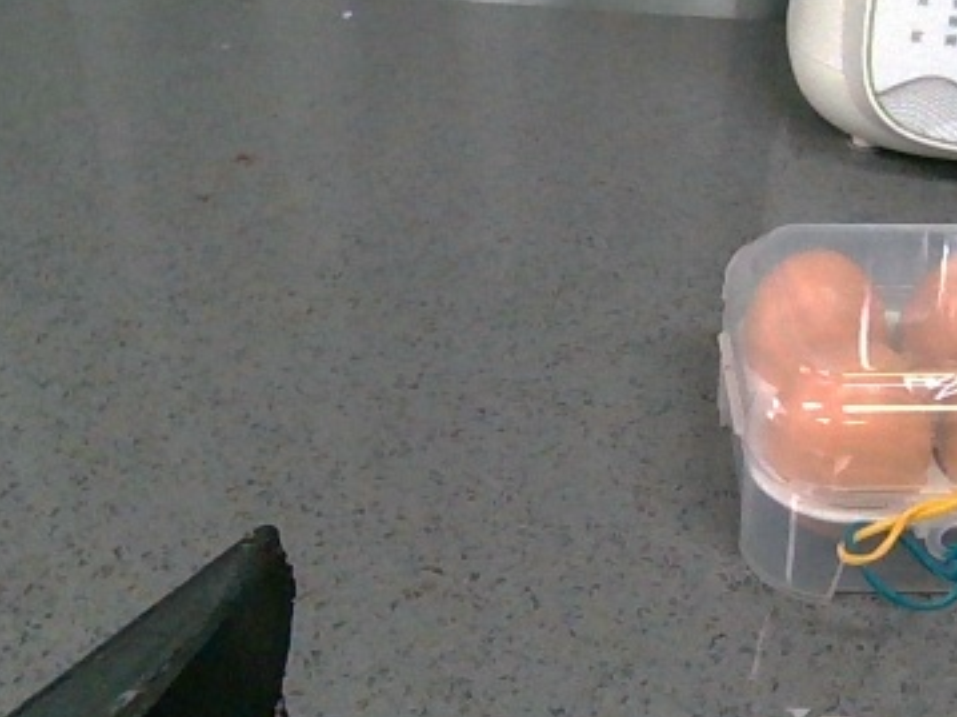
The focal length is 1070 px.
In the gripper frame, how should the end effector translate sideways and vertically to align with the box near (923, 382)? right: 6.4 cm / down: 6.9 cm
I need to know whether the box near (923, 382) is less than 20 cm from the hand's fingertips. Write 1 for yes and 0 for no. 1
